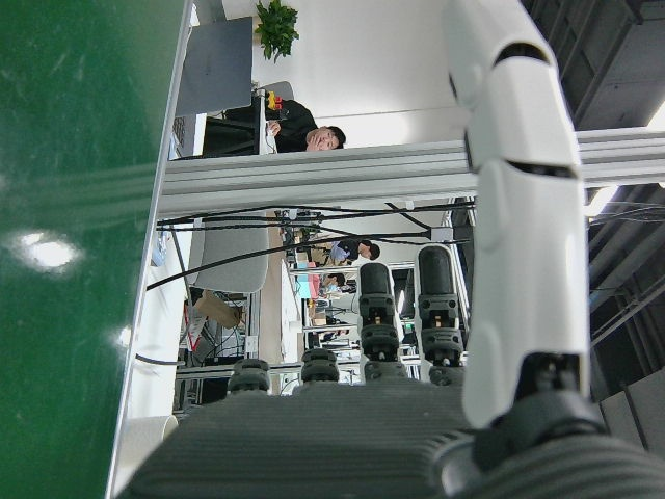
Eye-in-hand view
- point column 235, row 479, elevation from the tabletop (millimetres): 110
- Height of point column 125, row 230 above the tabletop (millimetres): 0
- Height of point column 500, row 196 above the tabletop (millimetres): 156
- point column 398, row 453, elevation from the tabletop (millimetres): 135
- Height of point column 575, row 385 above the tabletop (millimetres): 163
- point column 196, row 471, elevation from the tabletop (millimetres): 103
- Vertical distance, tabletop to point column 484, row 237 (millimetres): 153
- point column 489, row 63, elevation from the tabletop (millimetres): 159
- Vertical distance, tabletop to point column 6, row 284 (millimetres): 0
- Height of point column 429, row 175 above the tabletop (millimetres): 233
